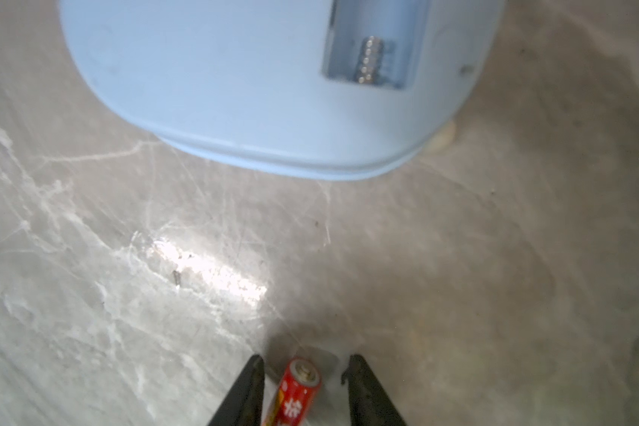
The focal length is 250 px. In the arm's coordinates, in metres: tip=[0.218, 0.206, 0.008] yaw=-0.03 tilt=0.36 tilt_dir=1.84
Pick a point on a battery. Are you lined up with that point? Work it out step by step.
Battery: at (295, 399)
Where the gripper would land: (304, 370)
Gap right in the picture ~ -0.003 m
Gap up in the picture ~ -0.007 m
Picture right, in the arm's axes = (cos(yaw), sin(yaw)) = (cos(-0.03), sin(-0.03)) = (1.000, -0.030)
Picture up, in the arm's axes = (-sin(yaw), cos(yaw)) = (0.030, 1.000)
Move = gap right * picture right + gap up * picture up = -0.003 * (1.000, -0.030) + (-0.007) * (0.030, 1.000) = (-0.003, -0.007) m
New position = tip + move = (0.218, 0.206) + (-0.003, -0.007) = (0.215, 0.199) m
Distance to move = sqrt((-0.003)**2 + (-0.007)**2) = 0.008 m
Lined up (within 0.02 m)? 0.008 < 0.02, so yes
